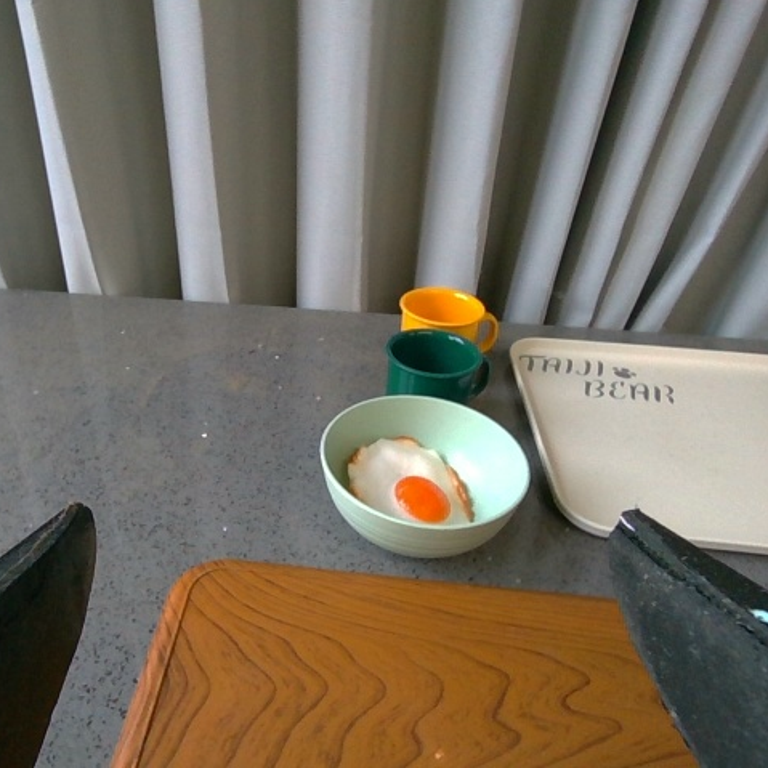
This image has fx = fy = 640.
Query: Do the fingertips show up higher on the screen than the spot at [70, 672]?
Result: Yes.
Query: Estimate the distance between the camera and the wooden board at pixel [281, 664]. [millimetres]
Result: In this image, the depth of the wooden board at pixel [281, 664] is roughly 325 millimeters.
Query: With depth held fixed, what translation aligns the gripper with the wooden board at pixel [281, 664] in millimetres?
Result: Relative to where the gripper currently aims, the wooden board at pixel [281, 664] lies 13 millimeters to the left and 213 millimeters down.
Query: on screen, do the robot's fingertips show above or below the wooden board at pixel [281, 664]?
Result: In the photo, the robot's fingertips are above the wooden board at pixel [281, 664].
